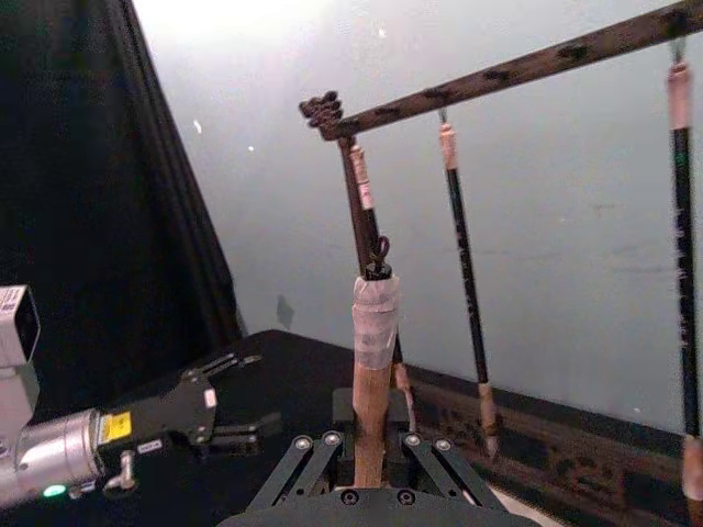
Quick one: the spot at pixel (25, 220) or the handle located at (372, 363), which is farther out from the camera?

the spot at pixel (25, 220)

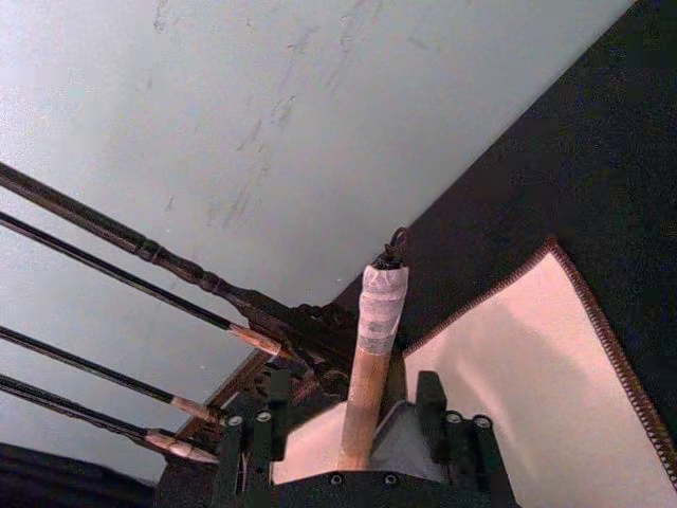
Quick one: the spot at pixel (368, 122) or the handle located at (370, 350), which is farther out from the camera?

the spot at pixel (368, 122)

